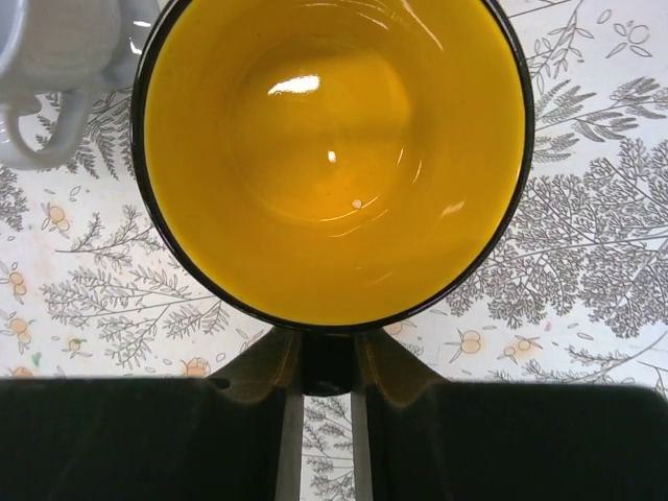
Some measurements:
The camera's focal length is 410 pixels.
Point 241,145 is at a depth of 15 centimeters.
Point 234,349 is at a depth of 27 centimeters.
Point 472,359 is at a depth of 24 centimeters.
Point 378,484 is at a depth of 7 centimeters.
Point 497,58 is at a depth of 10 centimeters.
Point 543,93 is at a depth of 20 centimeters.
